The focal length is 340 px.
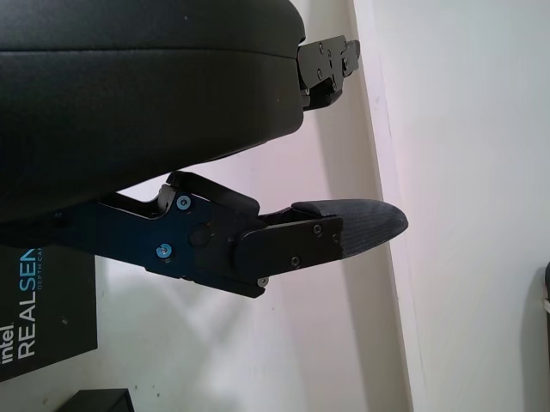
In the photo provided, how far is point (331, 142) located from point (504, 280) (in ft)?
1.140

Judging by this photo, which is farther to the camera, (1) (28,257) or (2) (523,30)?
(2) (523,30)

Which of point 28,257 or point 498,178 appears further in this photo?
point 498,178

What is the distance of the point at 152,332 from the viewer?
11.37 inches

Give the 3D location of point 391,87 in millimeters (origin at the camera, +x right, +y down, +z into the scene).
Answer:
(184, -181, 524)

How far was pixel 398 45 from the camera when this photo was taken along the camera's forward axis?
0.523 metres

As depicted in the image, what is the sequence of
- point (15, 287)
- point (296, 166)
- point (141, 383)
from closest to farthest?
point (15, 287), point (141, 383), point (296, 166)

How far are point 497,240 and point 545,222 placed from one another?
79 millimetres

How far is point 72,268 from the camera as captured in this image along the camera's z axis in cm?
17.4

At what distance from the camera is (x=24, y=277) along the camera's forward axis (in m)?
0.147

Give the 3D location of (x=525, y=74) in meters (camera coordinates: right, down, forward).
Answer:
(0.392, -0.201, 0.520)

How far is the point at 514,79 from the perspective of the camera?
52.0cm

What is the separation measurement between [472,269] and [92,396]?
1.731ft

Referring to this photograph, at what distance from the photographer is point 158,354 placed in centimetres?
29.4

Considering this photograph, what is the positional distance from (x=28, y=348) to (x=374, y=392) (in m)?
0.521

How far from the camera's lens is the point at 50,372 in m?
0.199

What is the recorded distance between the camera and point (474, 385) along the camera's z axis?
527mm

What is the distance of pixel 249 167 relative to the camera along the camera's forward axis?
1.667 feet

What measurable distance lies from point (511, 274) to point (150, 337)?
0.532 meters

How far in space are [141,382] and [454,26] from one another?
2.056 feet

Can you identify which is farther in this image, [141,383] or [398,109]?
[398,109]

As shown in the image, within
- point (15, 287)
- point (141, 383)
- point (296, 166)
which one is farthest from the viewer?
point (296, 166)

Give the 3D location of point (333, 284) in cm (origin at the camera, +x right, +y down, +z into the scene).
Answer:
(9.2, 12.6, 52.1)
